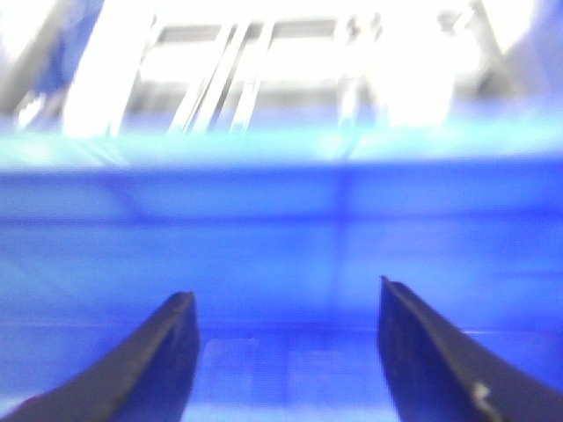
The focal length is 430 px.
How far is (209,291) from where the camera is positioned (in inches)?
7.78

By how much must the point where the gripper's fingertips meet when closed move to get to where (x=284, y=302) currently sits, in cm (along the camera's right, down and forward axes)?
(-0.1, 1.7, 9.0)

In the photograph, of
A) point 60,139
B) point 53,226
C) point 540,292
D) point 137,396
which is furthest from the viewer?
point 540,292

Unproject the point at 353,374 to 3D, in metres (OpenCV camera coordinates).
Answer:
(0.037, 0.094, 0.235)

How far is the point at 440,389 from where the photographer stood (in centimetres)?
7.8

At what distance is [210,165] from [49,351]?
201 millimetres

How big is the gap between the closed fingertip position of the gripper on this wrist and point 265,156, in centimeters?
4.6

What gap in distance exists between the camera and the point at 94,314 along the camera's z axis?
0.231 m

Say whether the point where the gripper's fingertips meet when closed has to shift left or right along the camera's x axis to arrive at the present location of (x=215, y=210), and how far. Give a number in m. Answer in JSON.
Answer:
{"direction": "left", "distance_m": 0.023}

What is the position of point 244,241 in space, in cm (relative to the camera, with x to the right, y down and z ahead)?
(-1.5, 1.4, 15.7)

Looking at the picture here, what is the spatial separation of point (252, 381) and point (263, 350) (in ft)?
0.056

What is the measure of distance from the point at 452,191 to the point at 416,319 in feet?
0.164

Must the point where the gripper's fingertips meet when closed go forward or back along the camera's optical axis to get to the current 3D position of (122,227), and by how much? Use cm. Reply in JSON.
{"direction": "forward", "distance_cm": 3.5}

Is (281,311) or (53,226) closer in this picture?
(53,226)

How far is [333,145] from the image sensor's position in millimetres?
124

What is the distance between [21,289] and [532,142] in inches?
8.61

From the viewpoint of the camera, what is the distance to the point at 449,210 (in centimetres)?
13.5

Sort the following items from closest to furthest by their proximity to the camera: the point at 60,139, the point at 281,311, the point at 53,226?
1. the point at 60,139
2. the point at 53,226
3. the point at 281,311

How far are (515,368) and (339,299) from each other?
0.416ft

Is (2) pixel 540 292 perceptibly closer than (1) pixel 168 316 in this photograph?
No

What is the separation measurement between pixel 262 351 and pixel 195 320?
0.462 feet

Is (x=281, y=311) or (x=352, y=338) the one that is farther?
(x=352, y=338)

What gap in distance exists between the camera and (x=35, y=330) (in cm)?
25.8

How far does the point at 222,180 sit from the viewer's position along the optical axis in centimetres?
12.7

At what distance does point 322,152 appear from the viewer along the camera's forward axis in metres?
0.123

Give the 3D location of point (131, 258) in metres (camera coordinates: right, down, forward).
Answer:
(-0.061, 0.023, 0.172)

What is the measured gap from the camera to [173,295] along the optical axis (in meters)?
0.109
